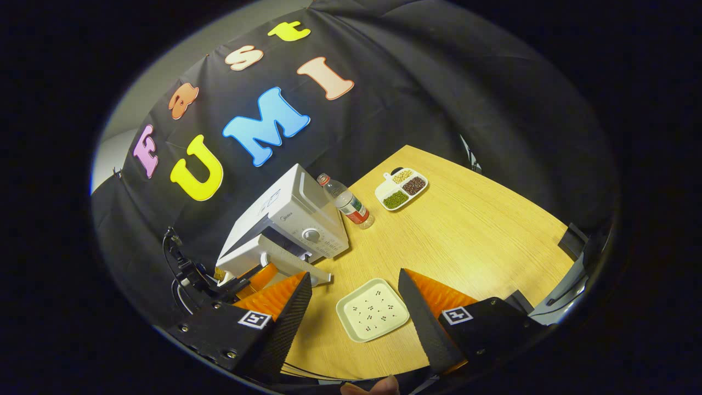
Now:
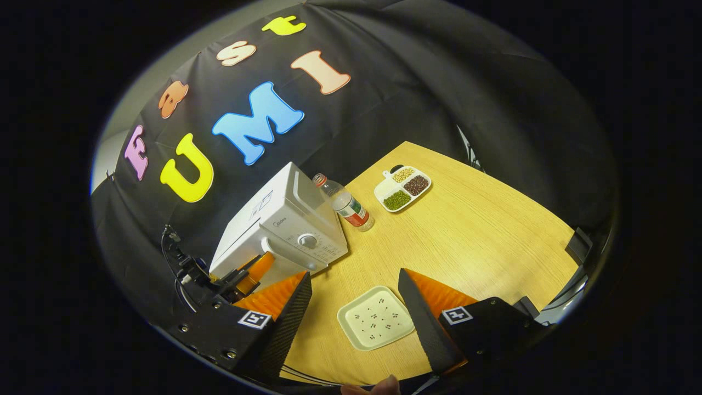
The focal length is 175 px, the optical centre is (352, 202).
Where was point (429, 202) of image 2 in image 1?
[425, 201]
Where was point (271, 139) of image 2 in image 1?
[278, 142]
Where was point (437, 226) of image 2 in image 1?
[432, 223]
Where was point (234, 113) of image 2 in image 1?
[243, 116]
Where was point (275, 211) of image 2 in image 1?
[282, 206]
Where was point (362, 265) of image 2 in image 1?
[362, 260]
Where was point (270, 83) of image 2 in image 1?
[277, 88]
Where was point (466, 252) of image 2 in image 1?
[459, 247]
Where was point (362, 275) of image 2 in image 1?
[361, 269]
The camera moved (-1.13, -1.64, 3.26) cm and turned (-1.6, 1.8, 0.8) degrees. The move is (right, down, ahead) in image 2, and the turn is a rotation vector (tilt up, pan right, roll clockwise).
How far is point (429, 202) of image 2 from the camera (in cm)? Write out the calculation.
Same point in image 1: (425, 201)
Lens distortion: small
Without the rotation = (425, 201) rotated by (1.6, -1.8, -0.8) degrees = (419, 195)
Parallax in x = 419 − 429 = -10 px
Pixels from centre = 419 − 352 = 67 px
Depth = (focal length × move right − pixels from centre × move ahead) ÷ parallax = (175 × (-1.13) − 67 × 3.26) ÷ (-10) = (-197.75 − 218.42) ÷ (-10) = -416.17 ÷ (-10) = 41.6 cm
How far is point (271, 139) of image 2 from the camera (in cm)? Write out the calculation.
Same point in image 1: (278, 142)
Lens distortion: too large to triangulate
Depth ≈ 60.7 cm
